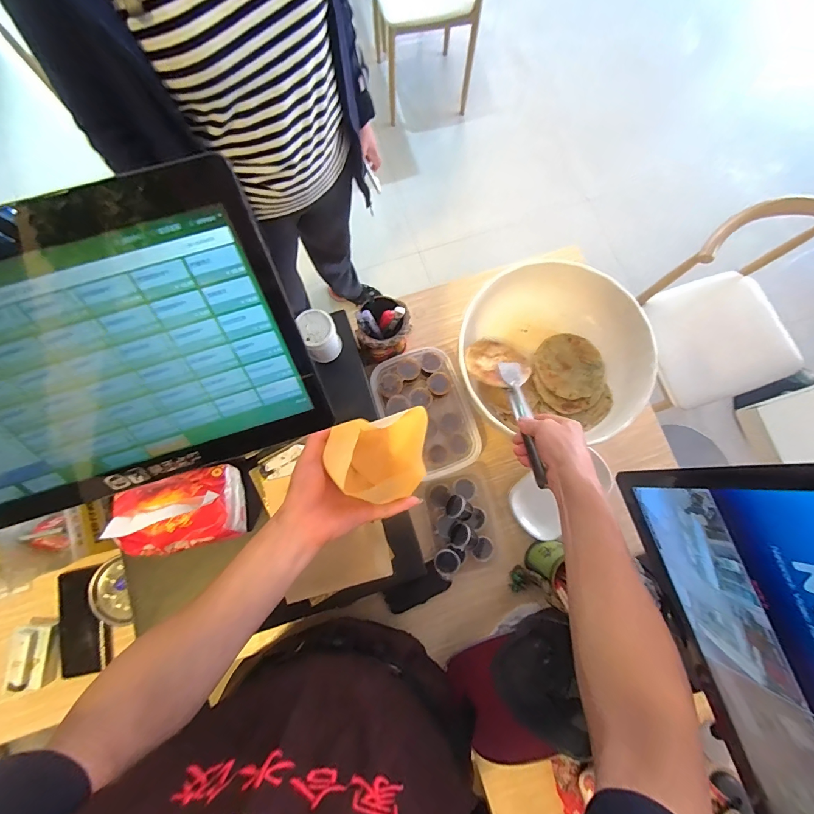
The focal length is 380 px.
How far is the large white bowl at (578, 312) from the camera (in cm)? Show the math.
Edge pixels: (458, 351), (656, 351)
Real size ≈ 34.3 cm
Apparent size = 656 - 458 = 198 px
Distance from the camera = focal length · real size / apparent size = 380 · 34.3 / 198 = 65.8 cm
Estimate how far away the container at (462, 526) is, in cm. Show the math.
Edge pixels: (451, 477), (451, 582)
Real size ≈ 17.8 cm
Apparent size = 582 - 477 = 105 px
Distance from the camera = focal length · real size / apparent size = 380 · 17.8 / 105 = 64.4 cm
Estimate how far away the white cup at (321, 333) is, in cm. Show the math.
Edge pixels: (309, 309), (331, 362)
Real size ≈ 8.5 cm
Apparent size = √((331 - 309)² + (362 - 309)²) = 57 px
Distance from the camera = focal length · real size / apparent size = 380 · 8.5 / 57 = 56.7 cm
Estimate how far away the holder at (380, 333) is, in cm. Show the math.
Edge pixels: (380, 295), (380, 362)
Real size ≈ 11.4 cm
Apparent size = 362 - 295 = 67 px
Distance from the camera = focal length · real size / apparent size = 380 · 11.4 / 67 = 64.7 cm
